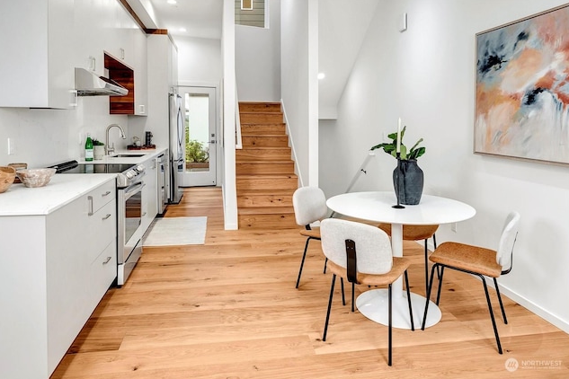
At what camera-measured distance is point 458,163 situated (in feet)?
11.6

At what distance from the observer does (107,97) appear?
16.2ft

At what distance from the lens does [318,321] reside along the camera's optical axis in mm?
2564

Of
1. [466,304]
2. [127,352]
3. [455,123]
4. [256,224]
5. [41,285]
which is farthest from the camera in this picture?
[256,224]

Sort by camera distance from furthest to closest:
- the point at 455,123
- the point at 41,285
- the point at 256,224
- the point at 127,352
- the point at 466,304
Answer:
the point at 256,224
the point at 455,123
the point at 466,304
the point at 127,352
the point at 41,285

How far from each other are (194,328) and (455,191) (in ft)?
8.11

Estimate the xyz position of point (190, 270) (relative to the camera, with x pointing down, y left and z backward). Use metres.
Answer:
(0.70, 0.81, -3.51)

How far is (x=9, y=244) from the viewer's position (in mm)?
1769

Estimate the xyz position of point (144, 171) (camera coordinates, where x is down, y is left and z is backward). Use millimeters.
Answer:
(-181, 1376, -4018)

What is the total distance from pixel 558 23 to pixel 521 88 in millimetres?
438

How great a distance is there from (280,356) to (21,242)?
1.36m

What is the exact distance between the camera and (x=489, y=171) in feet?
10.3

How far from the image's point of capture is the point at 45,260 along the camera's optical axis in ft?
5.91

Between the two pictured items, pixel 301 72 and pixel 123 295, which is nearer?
pixel 123 295

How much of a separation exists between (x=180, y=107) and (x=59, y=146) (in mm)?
4086

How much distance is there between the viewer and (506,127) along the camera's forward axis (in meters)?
2.89

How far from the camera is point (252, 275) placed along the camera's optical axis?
3.39 meters

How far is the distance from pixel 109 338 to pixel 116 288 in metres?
0.77

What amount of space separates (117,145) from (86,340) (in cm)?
360

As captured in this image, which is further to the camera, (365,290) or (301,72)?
(301,72)

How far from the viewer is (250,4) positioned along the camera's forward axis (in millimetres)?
7585

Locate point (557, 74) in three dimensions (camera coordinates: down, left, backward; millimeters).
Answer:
(-685, -1621, -2431)

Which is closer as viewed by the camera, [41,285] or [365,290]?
[41,285]
